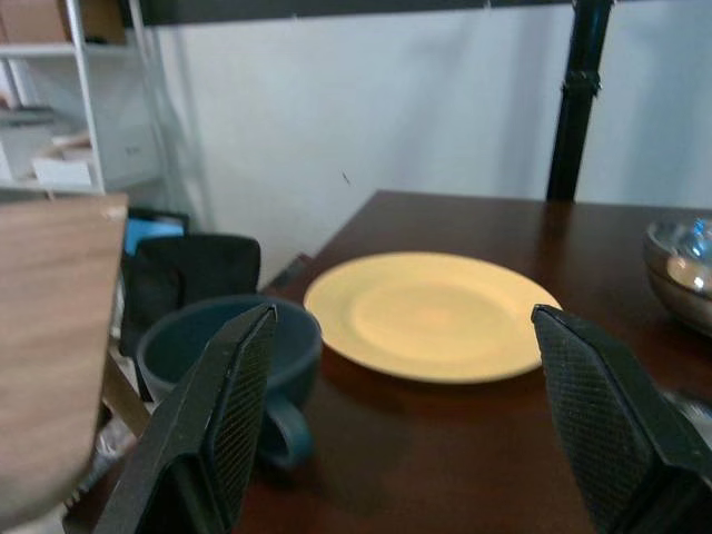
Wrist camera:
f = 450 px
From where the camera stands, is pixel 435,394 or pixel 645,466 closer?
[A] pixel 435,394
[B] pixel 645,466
B
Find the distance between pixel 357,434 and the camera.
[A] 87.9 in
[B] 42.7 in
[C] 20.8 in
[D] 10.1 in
D
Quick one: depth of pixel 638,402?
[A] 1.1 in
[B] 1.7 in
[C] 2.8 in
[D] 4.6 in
C
